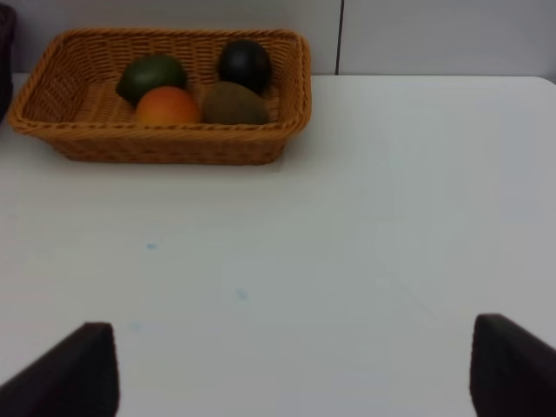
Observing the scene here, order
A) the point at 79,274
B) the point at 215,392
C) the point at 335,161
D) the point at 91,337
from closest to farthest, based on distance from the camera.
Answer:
the point at 91,337 < the point at 215,392 < the point at 79,274 < the point at 335,161

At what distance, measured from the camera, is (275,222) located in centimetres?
45.1

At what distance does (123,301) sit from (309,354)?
0.477 ft

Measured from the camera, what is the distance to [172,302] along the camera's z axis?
1.297 feet

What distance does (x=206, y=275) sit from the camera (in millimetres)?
412

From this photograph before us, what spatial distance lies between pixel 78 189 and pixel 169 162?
0.086 m

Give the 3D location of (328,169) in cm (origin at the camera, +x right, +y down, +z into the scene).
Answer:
(5.0, -4.0, 49.8)

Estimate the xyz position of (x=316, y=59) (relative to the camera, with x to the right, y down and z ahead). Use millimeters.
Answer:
(47, -176, 606)

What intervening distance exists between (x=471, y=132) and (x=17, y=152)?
0.453m

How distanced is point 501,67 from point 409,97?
0.119 meters

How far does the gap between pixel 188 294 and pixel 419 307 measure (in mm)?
173

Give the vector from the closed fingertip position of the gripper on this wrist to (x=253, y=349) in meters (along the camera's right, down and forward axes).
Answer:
(-0.021, 0.066, 0.248)

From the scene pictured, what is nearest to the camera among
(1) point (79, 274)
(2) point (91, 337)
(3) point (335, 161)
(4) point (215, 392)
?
(2) point (91, 337)

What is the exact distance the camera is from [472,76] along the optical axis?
0.609 metres

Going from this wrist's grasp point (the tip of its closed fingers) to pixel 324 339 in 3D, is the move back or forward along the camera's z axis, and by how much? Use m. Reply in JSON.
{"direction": "forward", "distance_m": 0.252}

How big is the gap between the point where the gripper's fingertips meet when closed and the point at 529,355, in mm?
48

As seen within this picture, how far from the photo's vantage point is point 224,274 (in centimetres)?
41.3

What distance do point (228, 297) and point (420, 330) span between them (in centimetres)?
14.2

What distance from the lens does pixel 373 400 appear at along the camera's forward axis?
34.1 centimetres

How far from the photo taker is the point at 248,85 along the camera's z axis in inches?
20.94

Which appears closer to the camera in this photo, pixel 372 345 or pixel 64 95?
pixel 372 345

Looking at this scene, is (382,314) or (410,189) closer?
(382,314)

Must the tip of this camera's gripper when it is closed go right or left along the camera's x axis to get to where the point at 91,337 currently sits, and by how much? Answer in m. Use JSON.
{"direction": "left", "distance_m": 0.044}

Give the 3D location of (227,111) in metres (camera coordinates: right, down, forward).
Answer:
(-0.045, -0.091, 0.476)

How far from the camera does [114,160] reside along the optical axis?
500 mm

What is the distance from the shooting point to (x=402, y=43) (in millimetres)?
586

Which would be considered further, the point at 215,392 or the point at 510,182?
the point at 510,182
